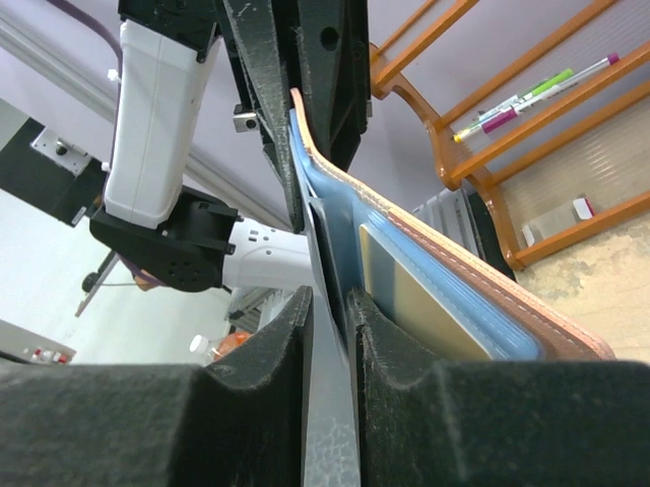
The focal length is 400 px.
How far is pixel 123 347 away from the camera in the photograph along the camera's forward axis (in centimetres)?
244.2

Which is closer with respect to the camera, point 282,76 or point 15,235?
point 282,76

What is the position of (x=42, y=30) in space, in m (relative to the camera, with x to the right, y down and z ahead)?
(-0.413, -0.311, 0.562)

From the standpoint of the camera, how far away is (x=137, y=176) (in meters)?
0.33

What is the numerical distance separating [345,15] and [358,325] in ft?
0.45

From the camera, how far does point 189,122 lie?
0.31 metres

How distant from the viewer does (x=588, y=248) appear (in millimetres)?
466

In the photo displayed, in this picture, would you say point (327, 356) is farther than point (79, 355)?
No

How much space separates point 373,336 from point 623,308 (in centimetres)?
42.5

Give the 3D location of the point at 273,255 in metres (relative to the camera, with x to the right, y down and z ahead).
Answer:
(-0.060, 0.006, 0.415)

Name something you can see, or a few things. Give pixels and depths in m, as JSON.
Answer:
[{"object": "thin grey card", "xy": [326, 258], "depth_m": 0.137}, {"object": "card holder", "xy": [478, 268], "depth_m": 0.093}, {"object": "tan-yellow credit card", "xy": [427, 295], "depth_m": 0.102}]

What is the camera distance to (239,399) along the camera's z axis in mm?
45

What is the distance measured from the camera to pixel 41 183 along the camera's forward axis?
99.5cm

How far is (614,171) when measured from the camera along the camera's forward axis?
1.601 feet

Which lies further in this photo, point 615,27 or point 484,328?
point 615,27

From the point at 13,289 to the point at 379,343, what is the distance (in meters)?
2.77

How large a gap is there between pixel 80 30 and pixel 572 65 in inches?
25.41

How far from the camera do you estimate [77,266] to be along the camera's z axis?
2.43m
